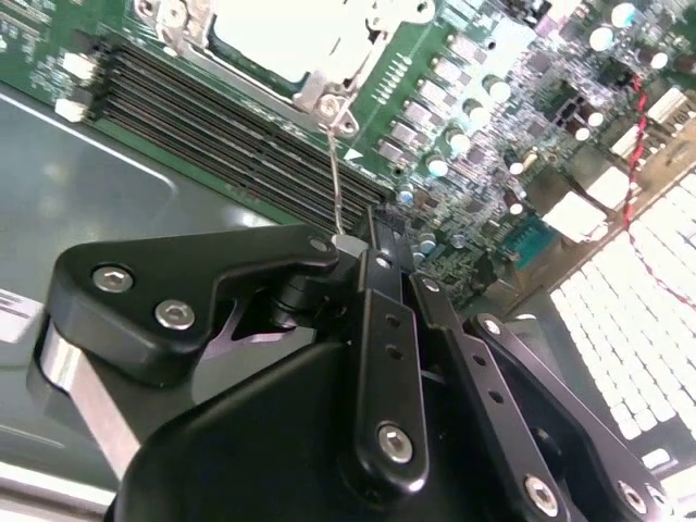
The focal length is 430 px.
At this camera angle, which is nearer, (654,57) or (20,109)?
(654,57)

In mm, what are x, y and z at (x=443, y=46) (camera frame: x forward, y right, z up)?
(175, 39, 86)

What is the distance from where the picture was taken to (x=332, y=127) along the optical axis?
195 mm

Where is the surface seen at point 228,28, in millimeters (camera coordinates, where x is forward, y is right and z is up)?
(167, -46, 89)

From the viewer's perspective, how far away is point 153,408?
69 millimetres

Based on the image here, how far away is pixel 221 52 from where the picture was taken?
0.573 ft

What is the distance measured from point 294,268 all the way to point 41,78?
0.554 feet

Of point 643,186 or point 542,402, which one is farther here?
point 643,186

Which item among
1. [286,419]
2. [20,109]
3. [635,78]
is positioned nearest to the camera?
[286,419]

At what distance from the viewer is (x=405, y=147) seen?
199 millimetres

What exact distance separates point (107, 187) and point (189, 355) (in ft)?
0.541

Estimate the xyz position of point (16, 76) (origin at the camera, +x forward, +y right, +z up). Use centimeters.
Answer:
(18.8, -14.6, 8.0)

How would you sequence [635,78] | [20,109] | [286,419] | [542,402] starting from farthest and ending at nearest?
[20,109] → [635,78] → [542,402] → [286,419]

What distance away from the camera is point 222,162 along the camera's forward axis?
0.206m

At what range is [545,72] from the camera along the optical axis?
0.179 m

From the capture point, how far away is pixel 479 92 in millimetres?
185

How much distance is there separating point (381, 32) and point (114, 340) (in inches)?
5.96

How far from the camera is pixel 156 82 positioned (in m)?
0.186

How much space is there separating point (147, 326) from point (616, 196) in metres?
0.188

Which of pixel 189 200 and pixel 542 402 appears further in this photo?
pixel 189 200

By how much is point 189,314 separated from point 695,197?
18.2 centimetres

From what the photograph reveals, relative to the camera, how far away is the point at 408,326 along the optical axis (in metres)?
0.096

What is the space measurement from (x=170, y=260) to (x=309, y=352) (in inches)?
1.30
